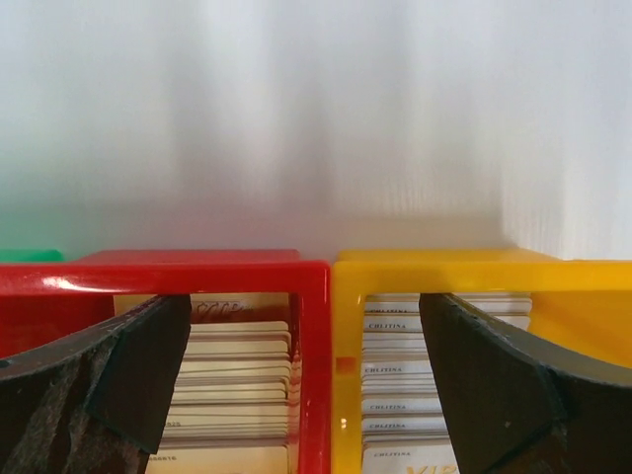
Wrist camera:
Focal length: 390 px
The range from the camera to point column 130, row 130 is 8 in.
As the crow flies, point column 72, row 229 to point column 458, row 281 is 7 in.
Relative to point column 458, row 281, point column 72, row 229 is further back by 3 in.
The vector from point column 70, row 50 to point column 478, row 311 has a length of 8 in.
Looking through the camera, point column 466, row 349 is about 4 in away.
